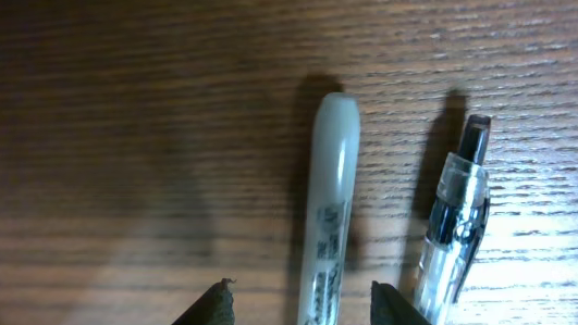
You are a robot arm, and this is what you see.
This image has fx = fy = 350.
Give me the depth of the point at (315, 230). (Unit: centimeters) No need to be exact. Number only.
9
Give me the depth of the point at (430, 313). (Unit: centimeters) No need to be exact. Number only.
10
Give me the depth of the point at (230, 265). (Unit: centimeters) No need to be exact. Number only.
11
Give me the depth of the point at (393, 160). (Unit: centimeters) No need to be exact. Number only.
9
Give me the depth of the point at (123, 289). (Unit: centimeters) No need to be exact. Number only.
12
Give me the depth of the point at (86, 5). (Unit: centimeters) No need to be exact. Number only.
8
